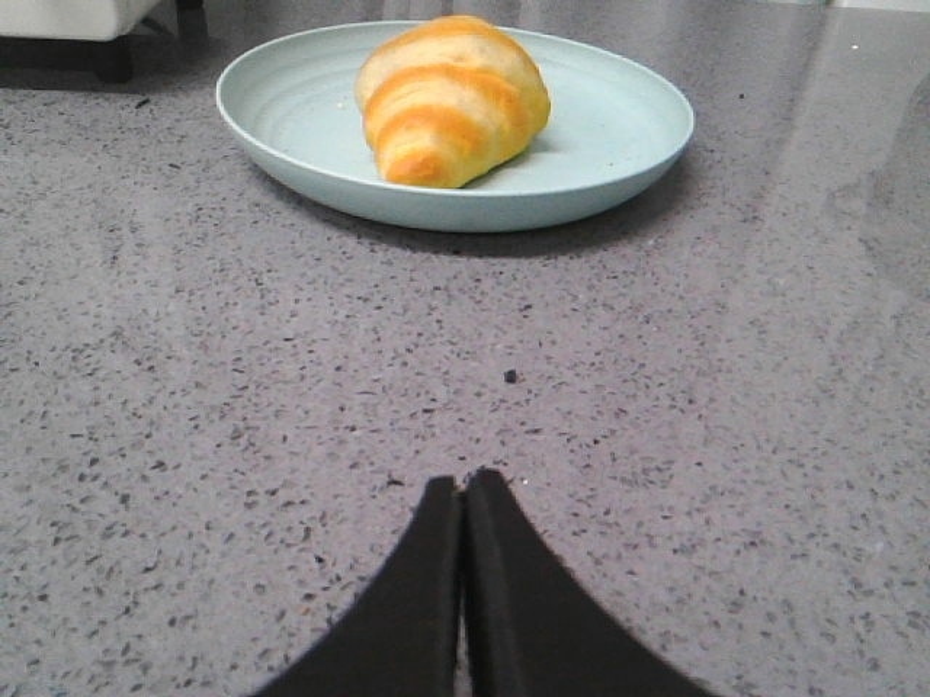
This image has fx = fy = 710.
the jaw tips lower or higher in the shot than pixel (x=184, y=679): higher
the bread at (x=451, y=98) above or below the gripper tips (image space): above
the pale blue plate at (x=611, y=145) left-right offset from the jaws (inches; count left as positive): -3
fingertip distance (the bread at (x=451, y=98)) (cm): 20
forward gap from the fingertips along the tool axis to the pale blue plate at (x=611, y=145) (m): 0.24
